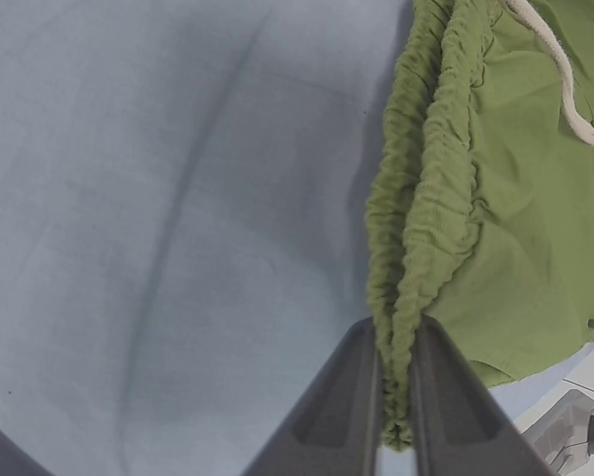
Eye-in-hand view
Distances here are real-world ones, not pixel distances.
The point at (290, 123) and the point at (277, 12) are 35 mm apart.
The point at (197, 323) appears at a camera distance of 95 mm.
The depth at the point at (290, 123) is 93 mm.
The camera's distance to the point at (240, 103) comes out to 85 mm.
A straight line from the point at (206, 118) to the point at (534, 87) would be 145 mm long.
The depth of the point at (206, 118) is 82 mm.
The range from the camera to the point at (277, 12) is 81 mm.
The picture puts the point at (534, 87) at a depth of 107 mm.
